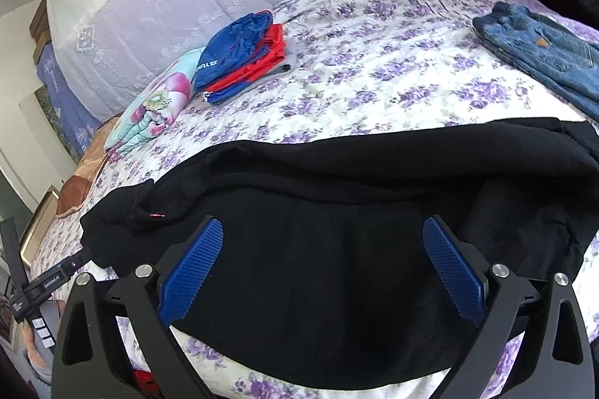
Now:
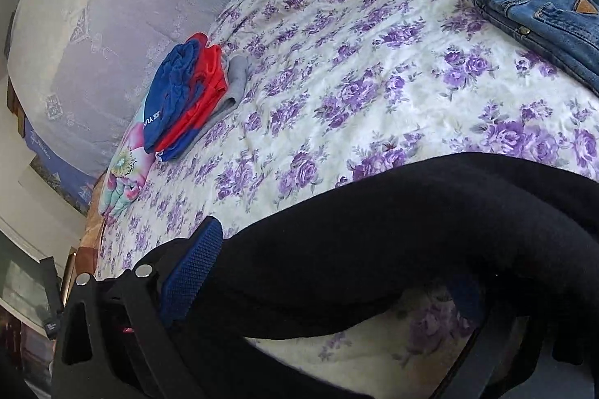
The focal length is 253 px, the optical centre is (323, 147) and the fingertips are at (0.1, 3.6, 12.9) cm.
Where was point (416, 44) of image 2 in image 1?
[437, 51]
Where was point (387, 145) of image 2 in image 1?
[419, 86]
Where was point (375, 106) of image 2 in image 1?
[412, 73]
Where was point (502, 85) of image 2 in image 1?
[482, 71]
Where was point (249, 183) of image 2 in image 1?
[315, 108]
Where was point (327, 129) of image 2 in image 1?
[380, 81]
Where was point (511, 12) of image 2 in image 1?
[495, 40]
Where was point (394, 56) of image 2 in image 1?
[424, 54]
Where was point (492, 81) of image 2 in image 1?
[477, 69]
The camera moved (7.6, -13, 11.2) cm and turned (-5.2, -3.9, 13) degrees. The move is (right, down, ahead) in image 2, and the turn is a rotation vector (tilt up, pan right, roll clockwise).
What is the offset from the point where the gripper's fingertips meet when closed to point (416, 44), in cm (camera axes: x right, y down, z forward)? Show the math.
Match in image 1: (437, 51)
Lens distortion: too large to triangulate
Depth ≈ 22.3 cm
Right of the camera ≈ 9.1 cm
Down from the camera ≈ -10.2 cm
From the fingertips = (right, down, depth) - fingertips = (9.1, -10.2, 22.3) - (0.1, 3.6, 12.9) = (9.0, -13.8, 9.4) cm
Would closing now pinch that exact spot? no
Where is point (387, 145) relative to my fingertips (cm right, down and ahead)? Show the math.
Match in image 1: (419, 86)
Lens distortion: too large to triangulate
Depth ≈ 17.2 cm
Right of the camera = (x - centre x) · depth / focal length = (387 - 323) · 17.2 / 253 = 4.4 cm
Down from the camera = (y - centre y) · depth / focal length = (145 - 147) · 17.2 / 253 = -0.1 cm
From the fingertips = (right, down, depth) - fingertips = (4.4, -0.1, 17.2) - (0.1, 3.6, 12.9) = (4.3, -3.7, 4.3) cm
Would closing now pinch that exact spot? no
